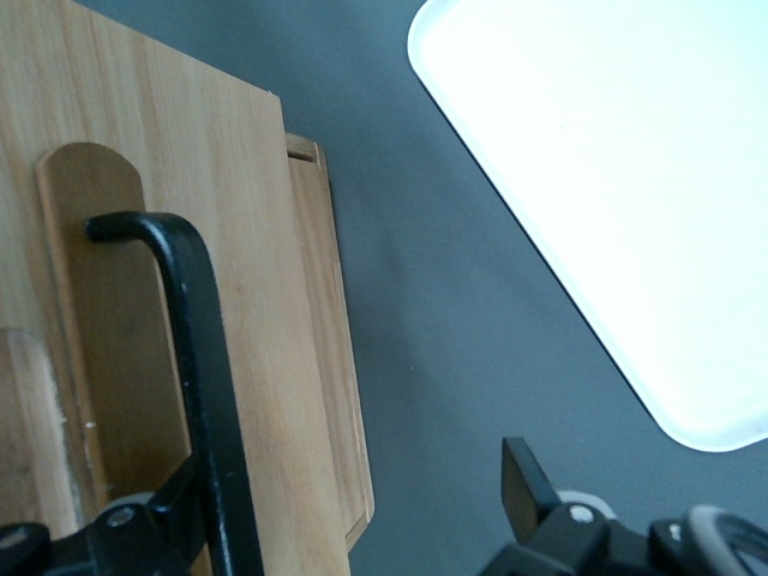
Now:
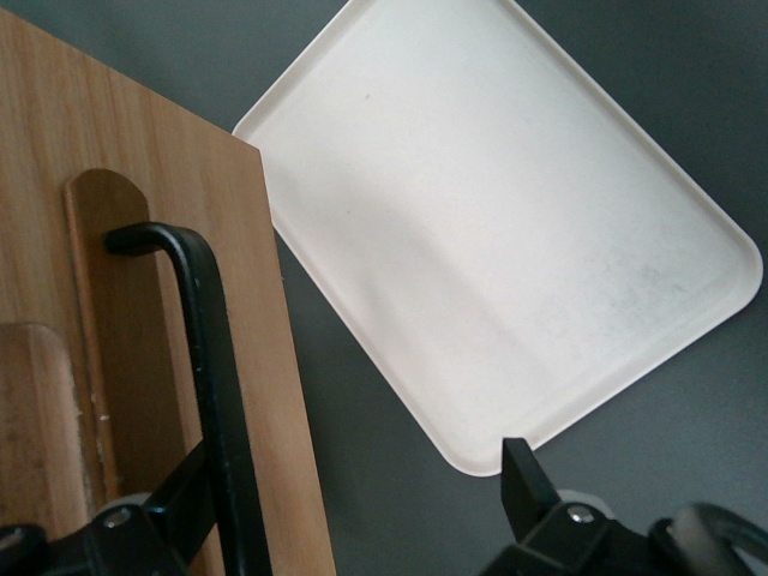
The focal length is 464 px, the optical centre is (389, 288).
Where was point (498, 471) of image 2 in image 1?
[726, 447]
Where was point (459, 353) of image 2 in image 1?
[691, 308]
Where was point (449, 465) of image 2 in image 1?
[656, 432]
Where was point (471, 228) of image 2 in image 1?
[735, 155]
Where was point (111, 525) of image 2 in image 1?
on the gripper
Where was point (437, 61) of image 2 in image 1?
out of view
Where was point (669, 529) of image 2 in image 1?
on the gripper
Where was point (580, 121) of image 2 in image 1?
out of view
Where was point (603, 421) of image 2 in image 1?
out of view
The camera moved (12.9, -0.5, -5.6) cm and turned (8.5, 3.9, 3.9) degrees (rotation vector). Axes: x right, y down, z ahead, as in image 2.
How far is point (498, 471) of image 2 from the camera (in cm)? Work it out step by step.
In image 1: (726, 447)
Lens distortion: small
Corrected for the turn = (726, 447) rotated by (-8.5, -3.9, -3.9) degrees = (710, 495)
Shift in x = 710 - 498 = 212 px
Pixels from centre = 710 - 389 = 321 px
Depth = (focal length * move right - pixels from centre * move ahead) / shift = (464 * 12.9 - 321 * (-5.6)) / 212 = (5985.6 - (-1797.6)) / 212 = 7783.2 / 212 = 36.7 cm
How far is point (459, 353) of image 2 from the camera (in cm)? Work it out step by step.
In image 1: (691, 308)
Lens distortion: small
Corrected for the turn = (691, 308) rotated by (-8.5, -3.9, -3.9) degrees = (655, 356)
Shift in x = 655 - 459 = 196 px
Pixels from centre = 655 - 389 = 266 px
Depth = (focal length * move right - pixels from centre * move ahead) / shift = (464 * 12.9 - 266 * (-5.6)) / 196 = (5985.6 - (-1489.6)) / 196 = 7475.2 / 196 = 38.1 cm
